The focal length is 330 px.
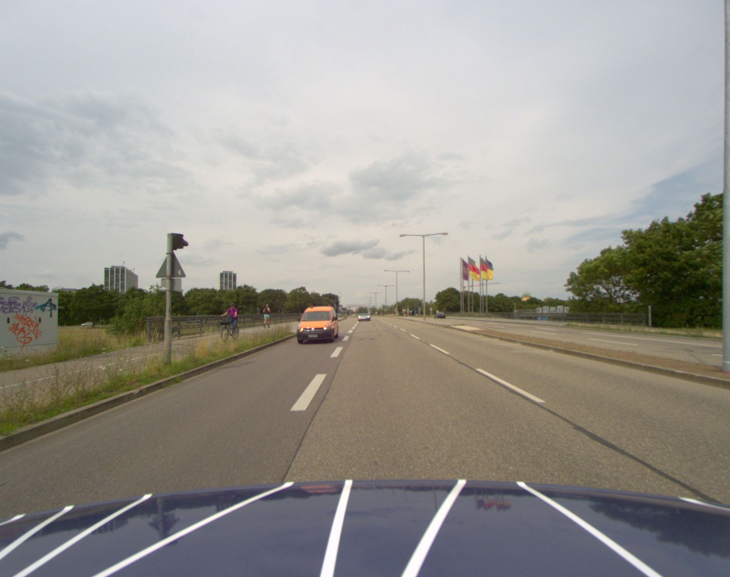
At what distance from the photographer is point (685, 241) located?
25.7 metres

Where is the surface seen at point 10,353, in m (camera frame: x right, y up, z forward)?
(-10.40, -1.89, 9.15)

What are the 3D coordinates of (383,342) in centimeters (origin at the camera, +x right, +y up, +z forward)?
(83, -265, 1607)

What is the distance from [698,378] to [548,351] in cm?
476

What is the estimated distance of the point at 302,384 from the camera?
7.56m

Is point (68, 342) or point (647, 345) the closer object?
point (68, 342)

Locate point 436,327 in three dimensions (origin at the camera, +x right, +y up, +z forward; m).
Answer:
(5.63, -3.22, 27.09)

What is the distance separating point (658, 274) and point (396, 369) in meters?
28.1

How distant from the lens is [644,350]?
43.3 ft

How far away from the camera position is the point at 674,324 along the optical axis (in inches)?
1054

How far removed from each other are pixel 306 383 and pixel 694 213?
118ft

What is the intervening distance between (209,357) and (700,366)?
13858mm

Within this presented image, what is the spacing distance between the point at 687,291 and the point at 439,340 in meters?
22.0

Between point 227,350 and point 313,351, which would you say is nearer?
point 227,350

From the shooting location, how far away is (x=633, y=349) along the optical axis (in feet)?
43.6

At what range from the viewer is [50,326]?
10.5 metres

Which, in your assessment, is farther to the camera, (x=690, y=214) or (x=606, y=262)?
(x=606, y=262)

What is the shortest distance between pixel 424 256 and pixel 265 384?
34.6 metres

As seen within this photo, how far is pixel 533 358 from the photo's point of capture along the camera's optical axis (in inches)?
416

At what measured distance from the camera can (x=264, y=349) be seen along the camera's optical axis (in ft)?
46.0

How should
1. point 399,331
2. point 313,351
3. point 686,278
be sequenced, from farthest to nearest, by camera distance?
point 686,278 → point 399,331 → point 313,351

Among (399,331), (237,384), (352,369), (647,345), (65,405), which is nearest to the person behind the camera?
(65,405)

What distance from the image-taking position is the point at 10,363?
8.34 m
